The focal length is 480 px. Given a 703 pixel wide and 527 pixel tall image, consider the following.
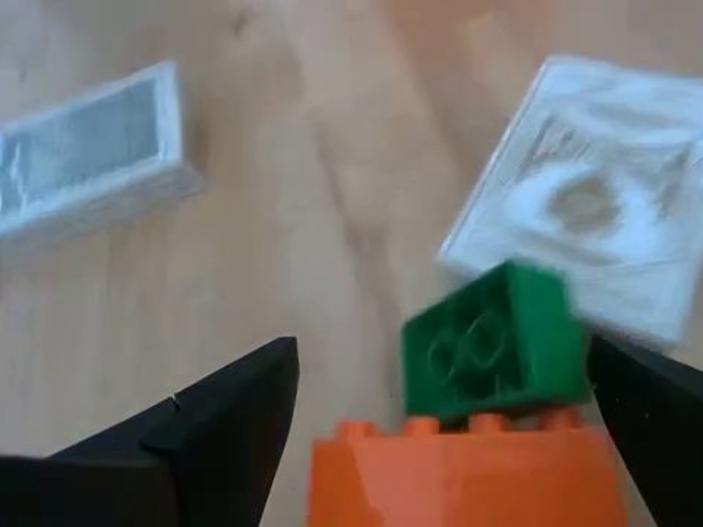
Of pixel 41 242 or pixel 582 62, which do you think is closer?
pixel 582 62

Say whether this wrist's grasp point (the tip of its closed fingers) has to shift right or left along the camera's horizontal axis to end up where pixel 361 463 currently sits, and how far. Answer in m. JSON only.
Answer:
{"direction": "left", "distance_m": 0.018}

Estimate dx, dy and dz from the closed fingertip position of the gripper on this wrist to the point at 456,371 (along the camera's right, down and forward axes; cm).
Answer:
(0.5, 0.6, 0.6)

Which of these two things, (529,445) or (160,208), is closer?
(529,445)

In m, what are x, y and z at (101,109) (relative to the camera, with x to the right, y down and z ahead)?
(-0.108, -0.067, 0.217)

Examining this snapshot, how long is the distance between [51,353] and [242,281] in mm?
74

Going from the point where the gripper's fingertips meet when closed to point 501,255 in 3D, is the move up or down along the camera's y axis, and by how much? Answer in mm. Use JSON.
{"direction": "up", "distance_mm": 22}

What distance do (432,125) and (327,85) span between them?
5.7 centimetres

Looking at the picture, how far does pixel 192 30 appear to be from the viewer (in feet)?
0.871

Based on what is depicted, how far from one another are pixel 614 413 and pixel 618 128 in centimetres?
9.0

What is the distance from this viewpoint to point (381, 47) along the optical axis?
0.718 ft

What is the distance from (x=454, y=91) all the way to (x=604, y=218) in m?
0.095

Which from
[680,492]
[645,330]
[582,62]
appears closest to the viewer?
[680,492]

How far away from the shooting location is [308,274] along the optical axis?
167mm

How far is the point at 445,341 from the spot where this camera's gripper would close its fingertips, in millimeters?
14

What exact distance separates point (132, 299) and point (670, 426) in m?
0.173

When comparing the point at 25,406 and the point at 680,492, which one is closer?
the point at 680,492

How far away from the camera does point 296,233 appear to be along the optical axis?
17.7 centimetres

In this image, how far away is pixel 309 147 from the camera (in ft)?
0.650

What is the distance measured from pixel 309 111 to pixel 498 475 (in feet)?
0.545

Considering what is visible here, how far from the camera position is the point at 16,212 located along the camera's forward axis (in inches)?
7.69

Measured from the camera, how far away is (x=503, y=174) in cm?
14.1

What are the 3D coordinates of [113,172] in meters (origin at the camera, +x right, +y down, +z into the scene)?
(-0.091, -0.035, 0.192)

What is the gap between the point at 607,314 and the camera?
111 millimetres

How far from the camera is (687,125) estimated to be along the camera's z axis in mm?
130

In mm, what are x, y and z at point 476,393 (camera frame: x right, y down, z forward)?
(29, 30, 109)

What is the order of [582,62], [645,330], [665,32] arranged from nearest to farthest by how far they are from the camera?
1. [645,330]
2. [582,62]
3. [665,32]
